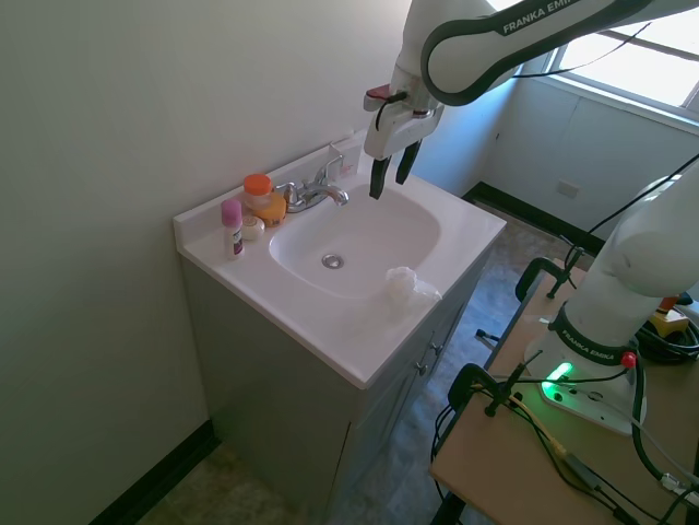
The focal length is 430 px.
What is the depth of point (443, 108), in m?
0.779
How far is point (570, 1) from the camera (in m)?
0.462
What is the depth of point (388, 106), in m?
0.655
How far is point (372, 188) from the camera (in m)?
0.785
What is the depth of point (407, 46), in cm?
64.1
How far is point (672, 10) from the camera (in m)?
0.470
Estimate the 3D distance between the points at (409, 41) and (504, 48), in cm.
17.5
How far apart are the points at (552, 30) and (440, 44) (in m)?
0.125
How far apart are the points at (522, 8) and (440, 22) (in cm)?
14.4
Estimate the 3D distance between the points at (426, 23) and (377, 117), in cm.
14.1
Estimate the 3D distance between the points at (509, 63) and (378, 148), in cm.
22.7
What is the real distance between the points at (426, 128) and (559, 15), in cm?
31.8
